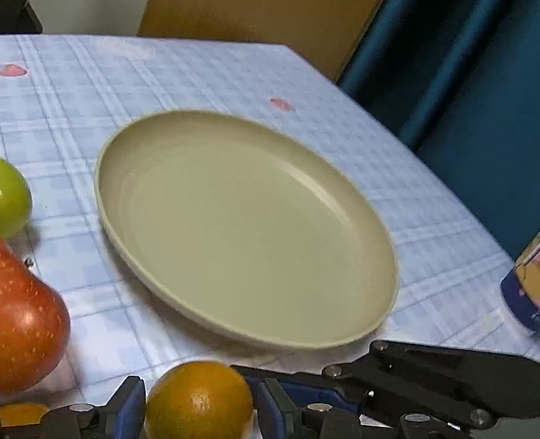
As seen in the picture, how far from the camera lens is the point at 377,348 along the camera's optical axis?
0.182 m

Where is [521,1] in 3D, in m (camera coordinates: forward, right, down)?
(0.451, 0.322, -0.279)

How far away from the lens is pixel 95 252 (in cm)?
21.9

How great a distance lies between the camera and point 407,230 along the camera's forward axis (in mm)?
383

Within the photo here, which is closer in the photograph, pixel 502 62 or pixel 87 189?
pixel 87 189

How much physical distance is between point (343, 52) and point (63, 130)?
0.508 meters

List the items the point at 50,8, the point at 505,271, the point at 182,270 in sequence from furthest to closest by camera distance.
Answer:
the point at 50,8 > the point at 505,271 > the point at 182,270

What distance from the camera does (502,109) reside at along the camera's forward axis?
50.3 centimetres

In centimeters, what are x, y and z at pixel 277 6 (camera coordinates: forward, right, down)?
(60.5, 2.1, -31.1)

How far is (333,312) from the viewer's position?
0.255 metres

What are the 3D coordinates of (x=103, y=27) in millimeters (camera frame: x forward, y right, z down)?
(1120, -441, -553)

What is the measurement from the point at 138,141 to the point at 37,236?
0.310 feet

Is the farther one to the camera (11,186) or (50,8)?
(50,8)

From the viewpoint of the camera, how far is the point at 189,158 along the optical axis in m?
0.297

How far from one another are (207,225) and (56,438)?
0.194 meters

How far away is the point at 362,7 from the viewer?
61.9cm

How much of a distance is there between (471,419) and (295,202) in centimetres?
20.0

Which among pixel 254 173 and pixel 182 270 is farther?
pixel 254 173

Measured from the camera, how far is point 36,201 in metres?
0.225

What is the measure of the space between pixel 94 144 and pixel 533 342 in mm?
407

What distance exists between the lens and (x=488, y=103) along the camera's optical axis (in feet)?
1.703

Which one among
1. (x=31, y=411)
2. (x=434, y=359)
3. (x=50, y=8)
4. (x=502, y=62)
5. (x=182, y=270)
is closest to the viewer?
(x=31, y=411)

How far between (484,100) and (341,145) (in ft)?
0.772
